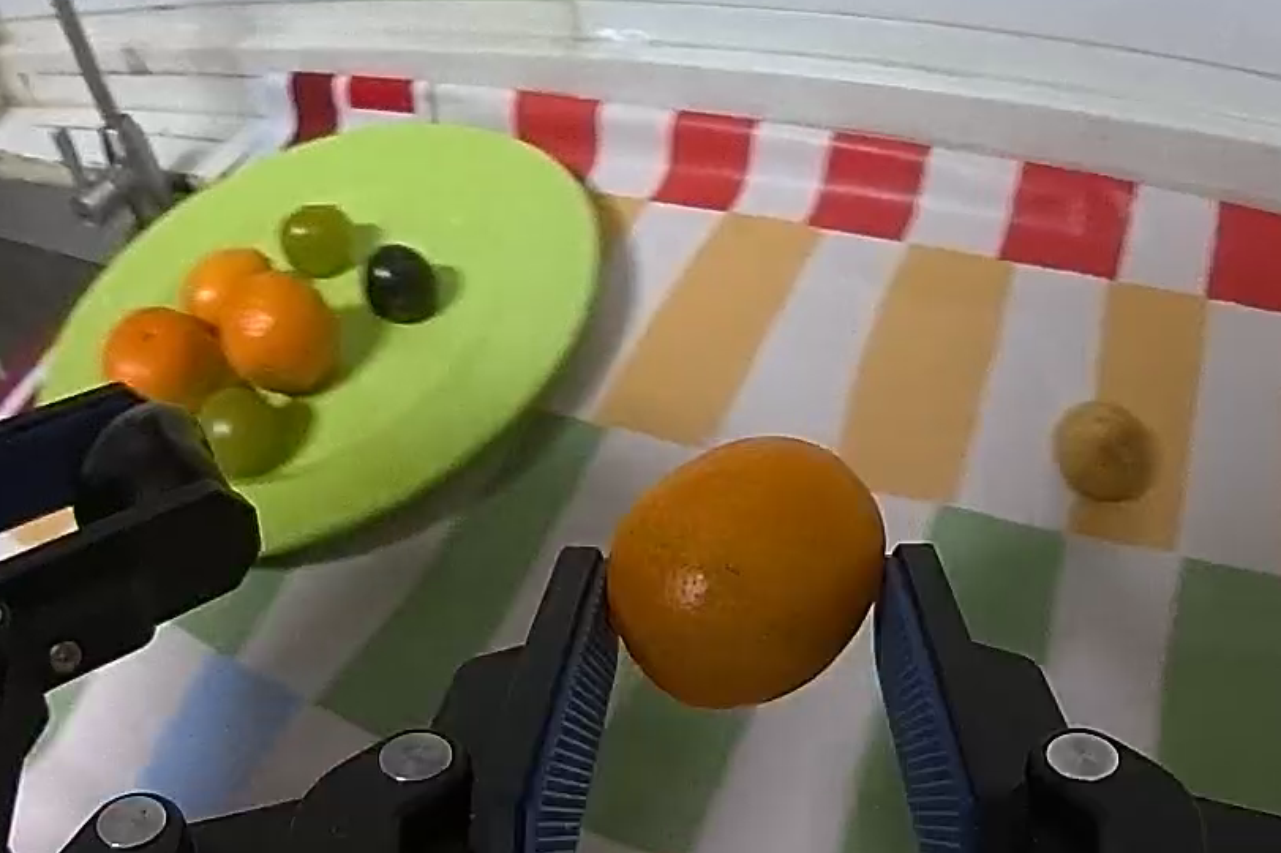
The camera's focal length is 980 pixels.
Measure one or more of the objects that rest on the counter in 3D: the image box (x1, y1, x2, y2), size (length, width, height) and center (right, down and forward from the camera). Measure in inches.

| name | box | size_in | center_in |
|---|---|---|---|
| small brown round fruit | [1054, 400, 1156, 502] | [1.0, 0.7, 0.9] | [4.8, 0.5, 9.4] |

